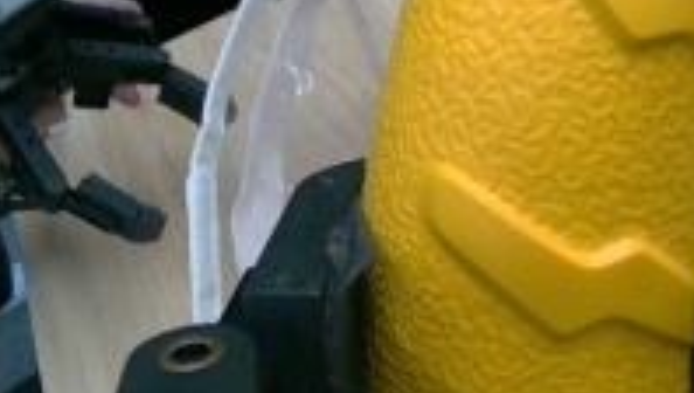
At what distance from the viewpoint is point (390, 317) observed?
81mm

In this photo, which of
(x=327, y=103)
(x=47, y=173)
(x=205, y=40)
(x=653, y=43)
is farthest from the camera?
(x=205, y=40)

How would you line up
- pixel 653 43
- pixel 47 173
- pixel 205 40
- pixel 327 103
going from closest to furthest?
pixel 653 43
pixel 47 173
pixel 327 103
pixel 205 40

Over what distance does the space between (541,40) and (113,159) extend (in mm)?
493

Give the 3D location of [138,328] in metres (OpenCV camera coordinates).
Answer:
(-0.107, 0.069, 0.421)

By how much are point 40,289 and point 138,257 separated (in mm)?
60

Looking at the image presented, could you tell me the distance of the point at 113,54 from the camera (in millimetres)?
387

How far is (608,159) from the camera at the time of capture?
67mm

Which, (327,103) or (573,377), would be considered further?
(327,103)

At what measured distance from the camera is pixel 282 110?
1.092 feet

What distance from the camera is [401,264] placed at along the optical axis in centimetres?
7.9

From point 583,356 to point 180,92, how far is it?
35.3 cm

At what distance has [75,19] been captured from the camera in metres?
0.39

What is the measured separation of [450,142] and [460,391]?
0.03 m

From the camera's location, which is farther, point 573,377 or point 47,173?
point 47,173

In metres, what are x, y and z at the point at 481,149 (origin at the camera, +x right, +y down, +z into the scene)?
(0.013, -0.004, 0.071)

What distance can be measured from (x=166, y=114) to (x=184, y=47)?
0.280ft

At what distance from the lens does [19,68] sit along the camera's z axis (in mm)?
358

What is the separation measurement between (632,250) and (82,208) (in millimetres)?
311

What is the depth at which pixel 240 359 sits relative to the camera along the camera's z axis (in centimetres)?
7.1

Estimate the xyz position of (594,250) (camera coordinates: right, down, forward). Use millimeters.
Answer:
(23, 5, 70)

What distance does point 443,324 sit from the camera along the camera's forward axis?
76 mm

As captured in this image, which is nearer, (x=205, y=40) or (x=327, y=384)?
(x=327, y=384)
